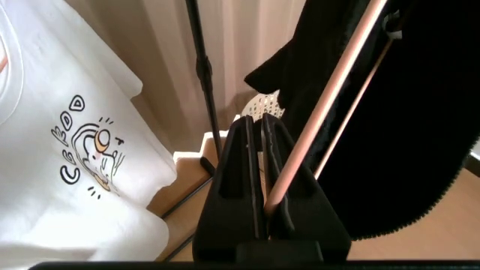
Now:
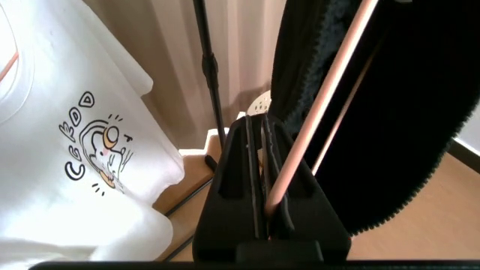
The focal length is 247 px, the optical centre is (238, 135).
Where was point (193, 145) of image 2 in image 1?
[188, 147]
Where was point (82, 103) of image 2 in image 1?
[73, 106]
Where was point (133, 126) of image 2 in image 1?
[124, 129]
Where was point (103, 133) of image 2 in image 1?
[95, 136]
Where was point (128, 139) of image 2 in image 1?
[119, 142]
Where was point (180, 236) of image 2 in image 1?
[176, 239]
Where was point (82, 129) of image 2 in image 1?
[73, 133]
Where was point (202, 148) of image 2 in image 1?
[198, 150]
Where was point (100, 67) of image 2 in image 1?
[90, 71]
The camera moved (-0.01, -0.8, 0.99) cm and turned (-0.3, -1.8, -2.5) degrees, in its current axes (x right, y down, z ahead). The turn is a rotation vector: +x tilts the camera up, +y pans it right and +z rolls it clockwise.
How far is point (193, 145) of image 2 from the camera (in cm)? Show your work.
Match in image 1: (188, 147)
Lens distortion: small
Corrected for the turn = (188, 147) rotated by (0.3, 1.8, 2.5) degrees = (196, 144)
Disparity in x = 196 − 193 = 3 px, too small to triangulate
Depth ≈ 122.9 cm
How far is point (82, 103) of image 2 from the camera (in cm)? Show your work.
Match in image 1: (73, 106)
Lens distortion: small
Corrected for the turn = (73, 106) rotated by (0.3, 1.8, 2.5) degrees = (85, 98)
Disparity in y = 98 − 103 = -5 px, too small to triangulate
Depth ≈ 45.1 cm
